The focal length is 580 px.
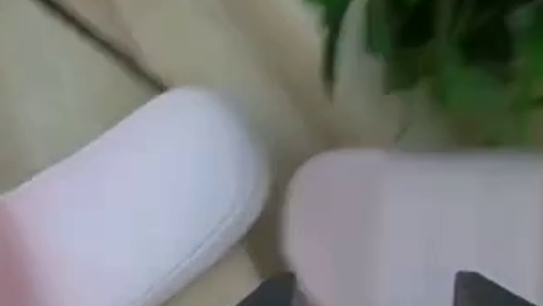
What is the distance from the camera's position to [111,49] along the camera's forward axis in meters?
0.391

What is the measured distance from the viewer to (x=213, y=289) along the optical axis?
0.918 ft

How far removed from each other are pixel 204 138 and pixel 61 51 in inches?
7.55

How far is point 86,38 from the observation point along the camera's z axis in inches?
15.80

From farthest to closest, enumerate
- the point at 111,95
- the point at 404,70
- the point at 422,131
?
the point at 111,95 > the point at 422,131 > the point at 404,70

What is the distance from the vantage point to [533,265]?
0.709 ft

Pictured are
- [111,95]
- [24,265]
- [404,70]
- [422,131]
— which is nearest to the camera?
[404,70]

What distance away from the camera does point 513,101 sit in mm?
217

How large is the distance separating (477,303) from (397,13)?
0.473 ft

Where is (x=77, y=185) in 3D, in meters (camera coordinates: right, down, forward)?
(-0.091, 0.016, 0.284)

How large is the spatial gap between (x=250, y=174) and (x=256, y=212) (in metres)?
0.020

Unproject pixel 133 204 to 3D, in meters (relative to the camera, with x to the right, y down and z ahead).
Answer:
(-0.062, 0.024, 0.270)

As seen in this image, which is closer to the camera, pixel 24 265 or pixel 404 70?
pixel 404 70

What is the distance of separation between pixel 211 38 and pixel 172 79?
0.035 metres

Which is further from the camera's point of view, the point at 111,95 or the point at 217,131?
the point at 111,95

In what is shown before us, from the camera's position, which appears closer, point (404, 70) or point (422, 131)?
point (404, 70)

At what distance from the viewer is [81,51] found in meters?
0.400

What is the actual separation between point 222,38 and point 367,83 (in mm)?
97

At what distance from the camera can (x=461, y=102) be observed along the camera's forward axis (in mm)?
223

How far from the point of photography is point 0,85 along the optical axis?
1.371 feet

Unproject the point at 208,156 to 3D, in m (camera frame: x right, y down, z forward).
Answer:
(-0.027, 0.002, 0.259)

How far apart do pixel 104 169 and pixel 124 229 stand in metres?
0.032

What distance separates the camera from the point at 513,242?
222 mm
